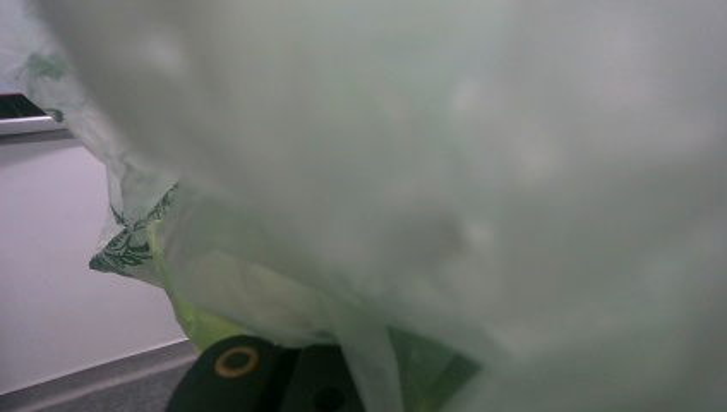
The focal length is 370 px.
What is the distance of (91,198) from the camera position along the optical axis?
1209 mm

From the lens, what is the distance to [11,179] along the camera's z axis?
1.098 meters

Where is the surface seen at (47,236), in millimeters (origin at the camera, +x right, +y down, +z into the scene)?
(-1009, 94, 1175)

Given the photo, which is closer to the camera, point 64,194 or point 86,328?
point 64,194

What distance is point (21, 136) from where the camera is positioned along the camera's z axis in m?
1.086

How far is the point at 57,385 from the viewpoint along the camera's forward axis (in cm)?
132.2

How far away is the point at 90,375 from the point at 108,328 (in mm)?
195

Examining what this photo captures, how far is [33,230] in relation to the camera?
1.155 meters

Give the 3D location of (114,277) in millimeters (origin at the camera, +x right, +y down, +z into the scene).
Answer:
(-883, 250, 1305)

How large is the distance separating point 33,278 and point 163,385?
0.569 meters

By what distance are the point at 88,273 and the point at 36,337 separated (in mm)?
266

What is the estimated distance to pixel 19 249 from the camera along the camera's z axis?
3.781 feet

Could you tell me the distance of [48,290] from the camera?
1.223 m

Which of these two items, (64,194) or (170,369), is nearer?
(64,194)

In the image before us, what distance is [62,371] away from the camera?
1.321 meters

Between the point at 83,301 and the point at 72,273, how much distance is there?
0.362ft

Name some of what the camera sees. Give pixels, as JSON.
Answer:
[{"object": "bag", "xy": [472, 172]}]
